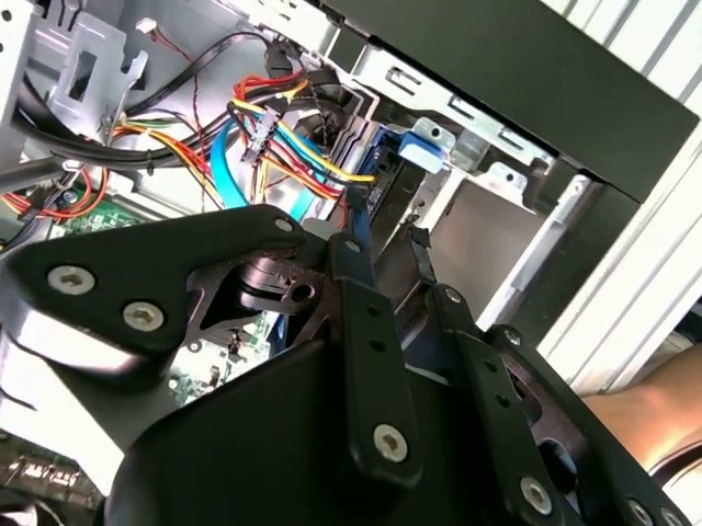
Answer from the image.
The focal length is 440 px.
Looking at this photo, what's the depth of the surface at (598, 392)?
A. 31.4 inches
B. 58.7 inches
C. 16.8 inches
C
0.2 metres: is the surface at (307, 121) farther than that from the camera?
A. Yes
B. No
A
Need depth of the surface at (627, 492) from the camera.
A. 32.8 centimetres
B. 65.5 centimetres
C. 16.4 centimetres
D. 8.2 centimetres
D
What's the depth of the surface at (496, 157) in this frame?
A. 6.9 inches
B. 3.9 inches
A
